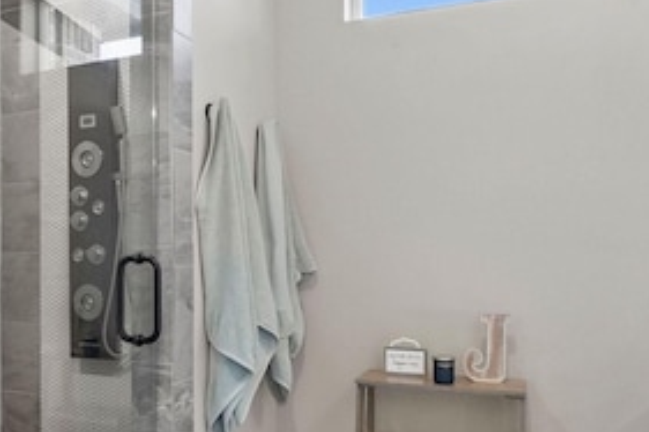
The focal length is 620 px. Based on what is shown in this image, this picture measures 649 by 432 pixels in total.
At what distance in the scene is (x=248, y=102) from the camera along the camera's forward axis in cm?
213

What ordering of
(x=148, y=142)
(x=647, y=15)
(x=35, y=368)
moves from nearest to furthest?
(x=35, y=368), (x=148, y=142), (x=647, y=15)

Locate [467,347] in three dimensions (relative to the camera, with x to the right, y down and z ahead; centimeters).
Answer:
(46, 44, 209)

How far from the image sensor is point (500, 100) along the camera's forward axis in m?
2.12

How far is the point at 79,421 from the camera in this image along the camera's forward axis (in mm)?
1426

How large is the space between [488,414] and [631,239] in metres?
0.69

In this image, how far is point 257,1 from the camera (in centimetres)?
223

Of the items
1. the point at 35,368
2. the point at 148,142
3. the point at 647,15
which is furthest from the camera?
the point at 647,15

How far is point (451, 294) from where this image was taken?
2.11 metres

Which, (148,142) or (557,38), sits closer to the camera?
(148,142)

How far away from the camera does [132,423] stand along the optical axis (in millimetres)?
1580

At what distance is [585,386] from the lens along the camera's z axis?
1.98 metres

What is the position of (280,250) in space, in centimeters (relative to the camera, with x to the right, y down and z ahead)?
(-15, 12, 202)

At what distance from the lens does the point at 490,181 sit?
2109 mm

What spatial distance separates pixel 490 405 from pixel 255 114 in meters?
1.25

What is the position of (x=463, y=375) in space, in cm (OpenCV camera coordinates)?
(43, 52, 204)

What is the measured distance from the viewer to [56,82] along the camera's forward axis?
1392 mm

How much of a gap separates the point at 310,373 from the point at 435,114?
998 millimetres

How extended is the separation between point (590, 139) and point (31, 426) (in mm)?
1772

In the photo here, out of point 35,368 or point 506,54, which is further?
point 506,54

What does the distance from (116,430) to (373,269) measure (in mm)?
1036

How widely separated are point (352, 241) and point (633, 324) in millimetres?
896

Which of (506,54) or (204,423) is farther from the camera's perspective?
(506,54)
